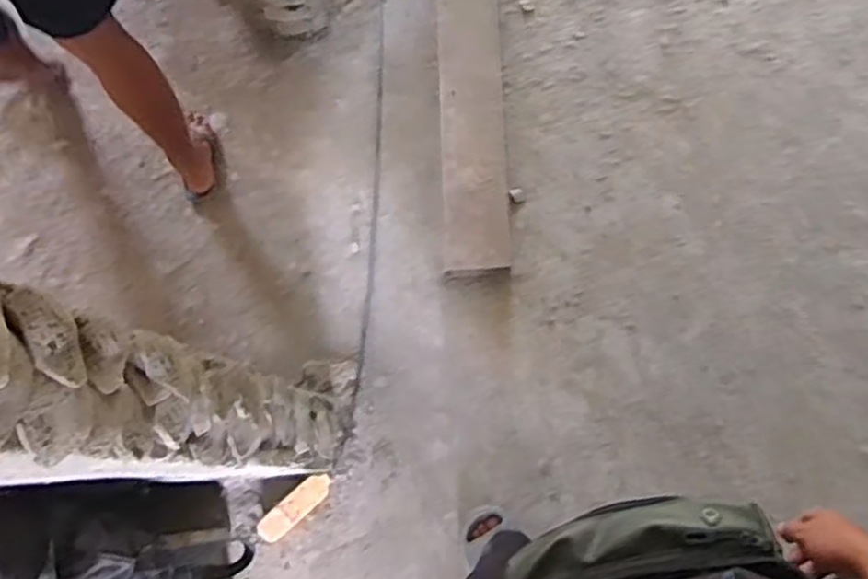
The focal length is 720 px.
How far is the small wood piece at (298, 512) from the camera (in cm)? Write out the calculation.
Edges: (260, 538), (329, 476)
Actual size: about 19.2 cm
Size in the image = sqrt((329 - 260)^2 + (538 - 476)^2) = 93 px
Distance = focal length * actual size / size in the image = 720 * 19.2 / 93 = 148.6 cm
